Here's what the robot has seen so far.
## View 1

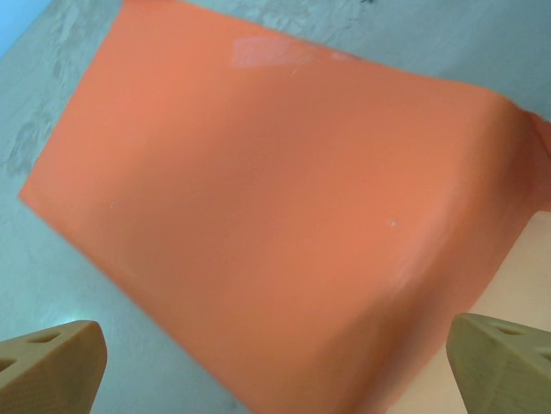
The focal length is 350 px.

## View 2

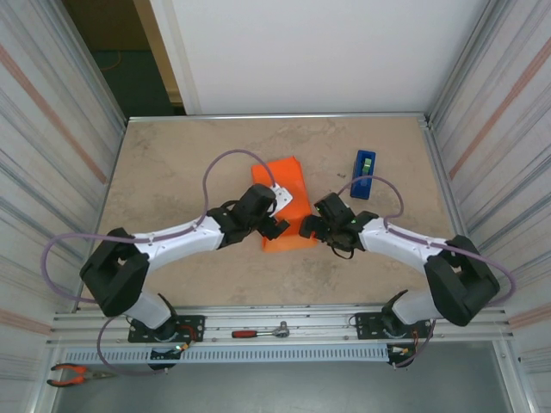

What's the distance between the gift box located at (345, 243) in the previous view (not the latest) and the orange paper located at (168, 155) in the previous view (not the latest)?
96 millimetres
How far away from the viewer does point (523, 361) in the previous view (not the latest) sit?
68 millimetres
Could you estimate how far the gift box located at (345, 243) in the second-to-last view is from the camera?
130 millimetres
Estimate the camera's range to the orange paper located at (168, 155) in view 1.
168 millimetres
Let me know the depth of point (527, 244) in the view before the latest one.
176 millimetres
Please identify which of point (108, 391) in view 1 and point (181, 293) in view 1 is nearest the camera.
point (181, 293) in view 1
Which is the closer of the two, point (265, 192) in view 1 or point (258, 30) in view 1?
point (265, 192) in view 1
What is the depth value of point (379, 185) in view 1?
131 millimetres
